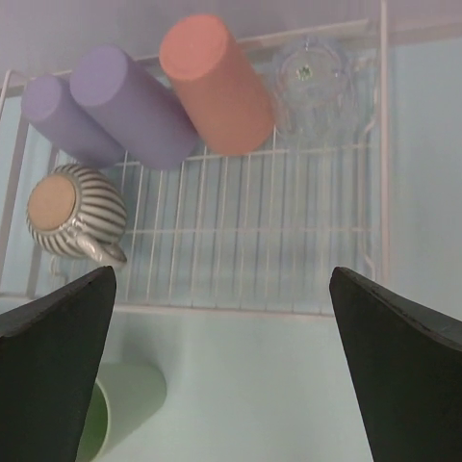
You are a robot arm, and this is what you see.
the green cup at (126, 404) forward separation from the jaw tips along the gripper's axis ... 1.1 cm
left or right from the fingertips to the green cup at (126, 404) ... Left
